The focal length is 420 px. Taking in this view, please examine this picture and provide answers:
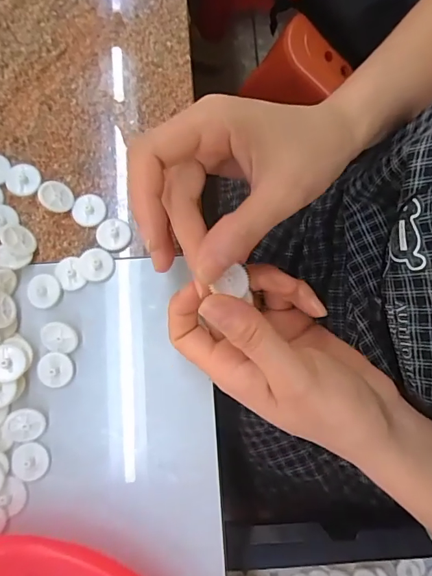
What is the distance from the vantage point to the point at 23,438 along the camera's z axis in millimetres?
252

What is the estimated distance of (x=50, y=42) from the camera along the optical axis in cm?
29.0

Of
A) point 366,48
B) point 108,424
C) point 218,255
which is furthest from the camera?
point 366,48

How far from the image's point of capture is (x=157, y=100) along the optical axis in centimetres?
28.8

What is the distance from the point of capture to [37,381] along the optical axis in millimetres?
257

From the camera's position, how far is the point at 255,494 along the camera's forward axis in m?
0.432

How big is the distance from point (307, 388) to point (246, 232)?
76mm

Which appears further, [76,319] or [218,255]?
[76,319]

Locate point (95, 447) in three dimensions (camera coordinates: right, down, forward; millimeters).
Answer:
(-72, 93, 255)

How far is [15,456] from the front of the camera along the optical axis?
0.822 ft

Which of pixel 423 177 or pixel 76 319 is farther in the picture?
pixel 76 319

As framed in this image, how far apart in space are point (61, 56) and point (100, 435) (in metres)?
0.257

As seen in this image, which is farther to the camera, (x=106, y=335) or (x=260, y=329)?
(x=106, y=335)

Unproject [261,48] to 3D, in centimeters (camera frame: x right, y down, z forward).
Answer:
(12.7, -67.4, 115.8)

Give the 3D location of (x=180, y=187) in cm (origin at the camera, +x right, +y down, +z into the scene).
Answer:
(-1.8, -5.1, 21.0)

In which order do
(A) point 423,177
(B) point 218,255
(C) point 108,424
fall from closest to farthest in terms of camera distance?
(B) point 218,255 → (A) point 423,177 → (C) point 108,424

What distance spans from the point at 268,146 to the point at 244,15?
1076mm

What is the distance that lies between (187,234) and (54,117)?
0.151 metres

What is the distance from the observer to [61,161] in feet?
0.915

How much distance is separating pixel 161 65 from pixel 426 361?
0.848ft

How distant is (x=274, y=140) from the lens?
20.2 cm

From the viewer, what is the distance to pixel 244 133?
0.650ft
